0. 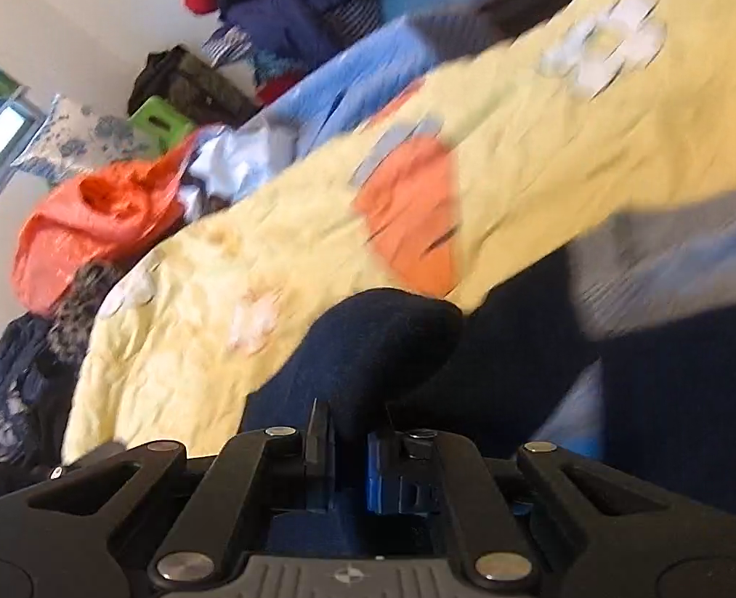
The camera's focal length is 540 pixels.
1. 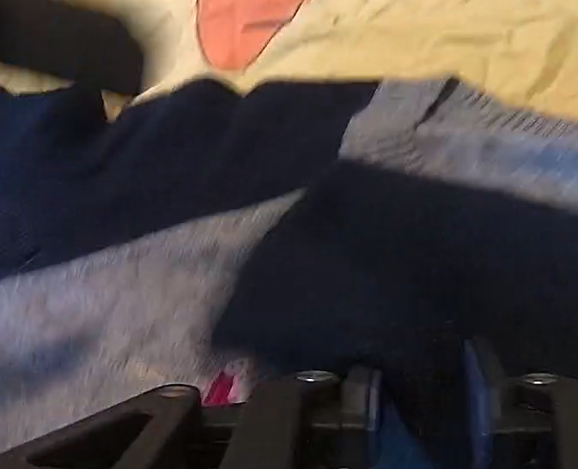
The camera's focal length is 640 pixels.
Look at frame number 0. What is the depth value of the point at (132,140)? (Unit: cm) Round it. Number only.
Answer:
201
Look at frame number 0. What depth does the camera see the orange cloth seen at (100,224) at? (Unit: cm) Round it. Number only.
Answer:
76
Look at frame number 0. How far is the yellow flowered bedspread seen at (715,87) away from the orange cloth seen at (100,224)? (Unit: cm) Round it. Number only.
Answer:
80
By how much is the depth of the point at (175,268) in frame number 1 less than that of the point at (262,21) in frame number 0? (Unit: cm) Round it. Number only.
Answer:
107
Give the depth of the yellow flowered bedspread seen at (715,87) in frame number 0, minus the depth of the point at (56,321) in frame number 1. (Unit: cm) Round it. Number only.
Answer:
4
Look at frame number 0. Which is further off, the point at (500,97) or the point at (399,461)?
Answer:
point at (500,97)
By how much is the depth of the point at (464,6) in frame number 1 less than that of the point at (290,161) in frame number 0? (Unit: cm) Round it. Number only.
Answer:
37
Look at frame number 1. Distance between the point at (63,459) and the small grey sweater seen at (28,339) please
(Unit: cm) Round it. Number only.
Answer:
14
